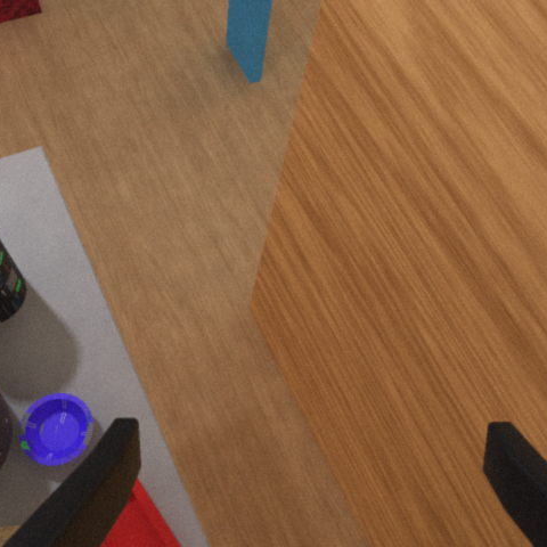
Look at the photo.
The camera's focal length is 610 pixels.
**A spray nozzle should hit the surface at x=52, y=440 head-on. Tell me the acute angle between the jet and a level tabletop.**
90°

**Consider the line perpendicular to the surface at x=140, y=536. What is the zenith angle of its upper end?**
0°

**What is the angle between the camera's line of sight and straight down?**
25°

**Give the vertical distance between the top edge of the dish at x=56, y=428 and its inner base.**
1.4 cm

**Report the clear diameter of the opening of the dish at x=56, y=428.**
5.2 cm

